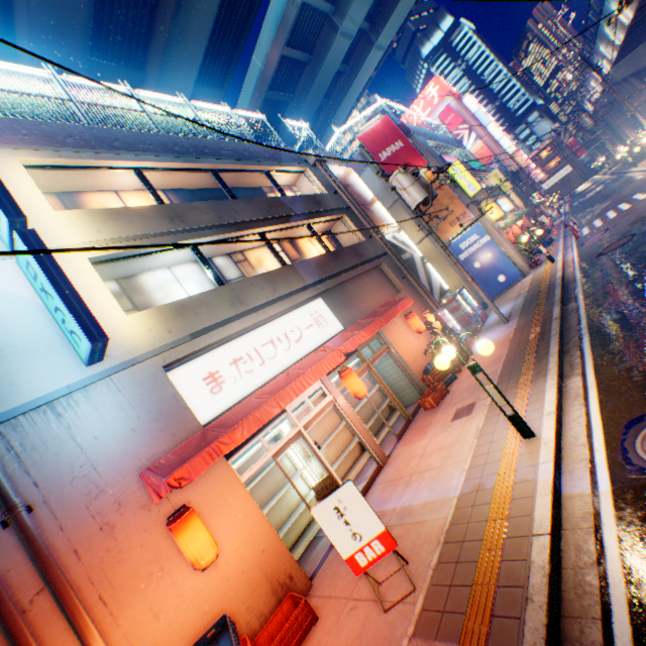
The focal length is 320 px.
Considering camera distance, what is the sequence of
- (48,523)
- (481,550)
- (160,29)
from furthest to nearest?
(160,29) > (48,523) > (481,550)

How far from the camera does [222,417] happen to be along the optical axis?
22.5 feet

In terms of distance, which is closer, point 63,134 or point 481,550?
point 481,550

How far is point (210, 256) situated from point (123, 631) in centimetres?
902

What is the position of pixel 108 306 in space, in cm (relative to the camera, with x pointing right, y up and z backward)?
(-460, 36, -692)

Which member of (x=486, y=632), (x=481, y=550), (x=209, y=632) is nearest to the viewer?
(x=486, y=632)

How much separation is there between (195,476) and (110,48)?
25.7 m

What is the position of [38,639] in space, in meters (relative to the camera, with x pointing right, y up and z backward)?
(-3.54, -3.95, -4.03)

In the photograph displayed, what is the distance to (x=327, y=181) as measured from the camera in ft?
54.0

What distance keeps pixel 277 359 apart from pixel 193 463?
13.1 ft

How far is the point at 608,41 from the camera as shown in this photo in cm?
2827

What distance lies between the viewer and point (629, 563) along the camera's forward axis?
3.37 meters

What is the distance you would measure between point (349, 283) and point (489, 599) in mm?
10720

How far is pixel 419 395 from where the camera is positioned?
12.3m

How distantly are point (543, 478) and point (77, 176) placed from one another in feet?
40.7

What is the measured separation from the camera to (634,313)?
776 centimetres

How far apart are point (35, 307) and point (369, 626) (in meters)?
7.82

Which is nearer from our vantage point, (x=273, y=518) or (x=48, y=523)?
(x=48, y=523)

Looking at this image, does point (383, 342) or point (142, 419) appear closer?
point (142, 419)

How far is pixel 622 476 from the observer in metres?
4.27

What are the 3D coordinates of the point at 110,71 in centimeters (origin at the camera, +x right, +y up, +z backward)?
(-1312, 1555, -1994)

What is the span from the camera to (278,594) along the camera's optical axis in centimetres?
599

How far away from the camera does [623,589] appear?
3.21 meters
